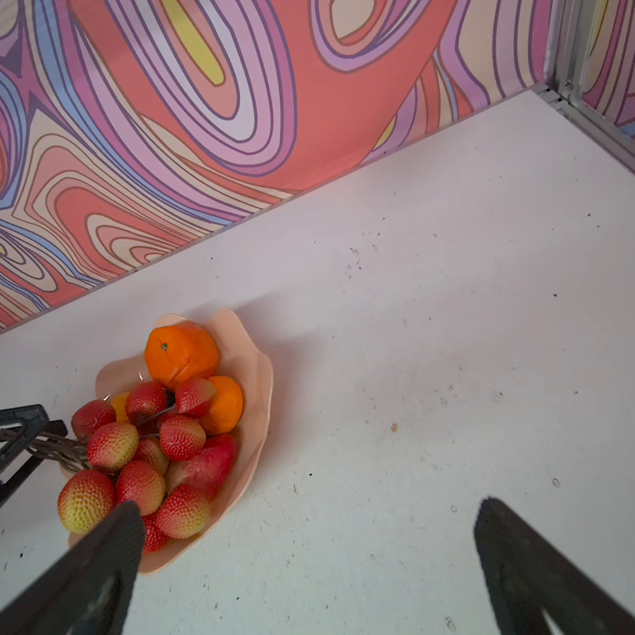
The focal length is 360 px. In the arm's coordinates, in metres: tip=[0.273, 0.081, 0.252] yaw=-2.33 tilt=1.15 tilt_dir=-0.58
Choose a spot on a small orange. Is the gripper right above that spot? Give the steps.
Small orange: at (220, 419)
Spot straight below the gripper: (421, 569)
Gap right in the picture ≈ -0.170 m
Gap up in the picture ≈ 0.123 m
Picture right, in the arm's axes = (cos(yaw), sin(yaw)) = (cos(-2.33), sin(-2.33)) = (-0.688, -0.725)
Picture up, in the arm's axes = (-sin(yaw), cos(yaw)) = (0.725, -0.688)
Move = gap right × picture right + gap up × picture up = -0.170 × (-0.688, -0.725) + 0.123 × (0.725, -0.688) = (0.206, 0.039) m
Goal = tip + move = (0.273, 0.081) + (0.206, 0.039) = (0.479, 0.120) m
Distance to move = √(0.206² + 0.039²) = 0.210 m
Lined up (within 0.02 m)? 0.210 ≥ 0.02, so no
